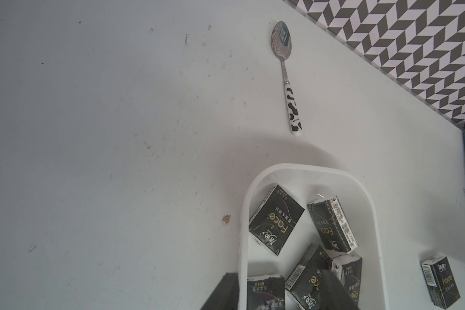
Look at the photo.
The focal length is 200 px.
Operator: In the picture, do the jaws of the gripper sit to the left or to the right of the black-and-white handle near (x=291, y=105)?
Robot: left
Operator: Would the gripper be moving away from the white storage box near (x=307, y=181) if it traveled left? True or false?
Robot: true
Operator: Considering only the image's vertical axis, to reach the black-and-white handle near (x=291, y=105), which way does the white storage box near (x=307, y=181) need to move?
Robot: up
